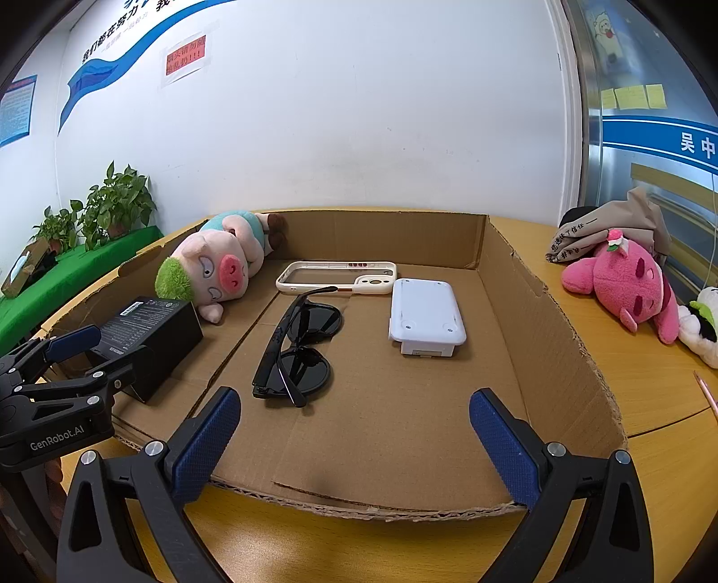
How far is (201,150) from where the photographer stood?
0.81 meters

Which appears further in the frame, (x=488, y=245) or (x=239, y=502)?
(x=488, y=245)

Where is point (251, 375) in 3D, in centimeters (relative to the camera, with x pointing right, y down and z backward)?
(-8.6, 5.5, -21.4)

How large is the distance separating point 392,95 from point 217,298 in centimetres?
76.9

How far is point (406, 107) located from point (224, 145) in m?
0.65

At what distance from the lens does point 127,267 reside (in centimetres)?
25.1

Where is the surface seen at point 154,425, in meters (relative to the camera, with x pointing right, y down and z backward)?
(-0.158, 0.091, -0.159)

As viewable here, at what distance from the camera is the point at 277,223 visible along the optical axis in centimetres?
38.0

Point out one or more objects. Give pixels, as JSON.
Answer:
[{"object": "wooden desk", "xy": [664, 390]}]

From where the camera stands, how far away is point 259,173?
0.84 meters

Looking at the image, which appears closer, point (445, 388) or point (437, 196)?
point (445, 388)

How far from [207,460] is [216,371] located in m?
0.16

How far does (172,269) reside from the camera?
0.24 meters

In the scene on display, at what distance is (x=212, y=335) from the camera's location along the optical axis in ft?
0.85

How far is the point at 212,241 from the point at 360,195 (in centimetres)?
66.0

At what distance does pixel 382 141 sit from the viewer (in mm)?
726

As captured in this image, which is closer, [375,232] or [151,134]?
[375,232]

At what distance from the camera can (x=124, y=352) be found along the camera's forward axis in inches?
6.34
